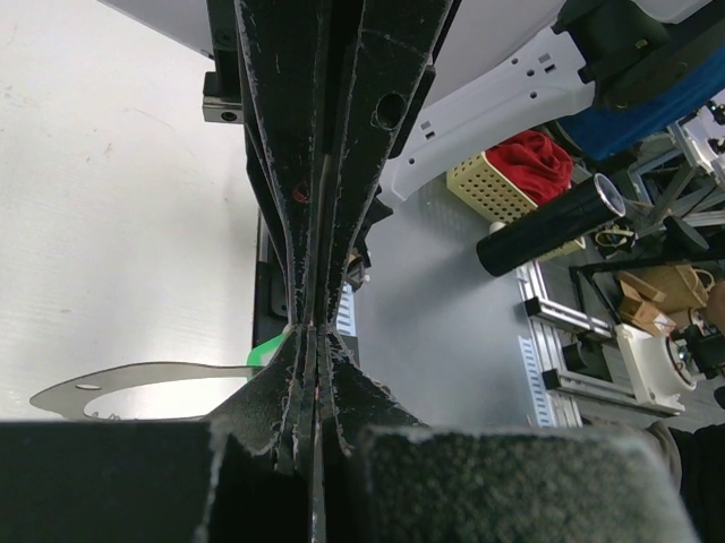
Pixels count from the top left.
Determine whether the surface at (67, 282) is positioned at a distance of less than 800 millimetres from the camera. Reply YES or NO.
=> YES.
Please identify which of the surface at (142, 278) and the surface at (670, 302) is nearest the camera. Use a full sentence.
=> In the depth comparison of the surface at (142, 278) and the surface at (670, 302), the closer one is the surface at (142, 278).
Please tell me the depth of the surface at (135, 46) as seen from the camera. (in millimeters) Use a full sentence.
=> The range from the camera to the surface at (135, 46) is 540 millimetres.
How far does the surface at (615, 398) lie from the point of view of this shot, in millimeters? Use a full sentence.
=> The surface at (615, 398) sits 881 millimetres from the camera.
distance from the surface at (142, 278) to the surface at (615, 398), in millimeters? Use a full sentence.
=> A string stretched from the surface at (142, 278) to the surface at (615, 398) would measure 809 millimetres.
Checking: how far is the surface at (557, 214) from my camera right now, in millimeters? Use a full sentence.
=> The distance between the camera and the surface at (557, 214) comes out to 732 millimetres.
